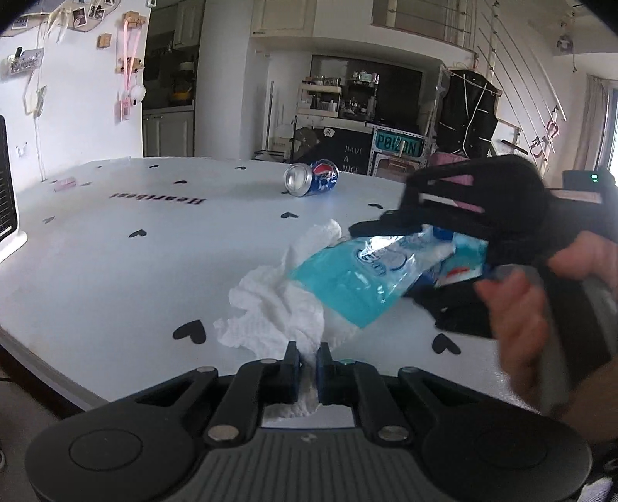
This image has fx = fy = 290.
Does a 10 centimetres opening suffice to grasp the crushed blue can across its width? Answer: Yes
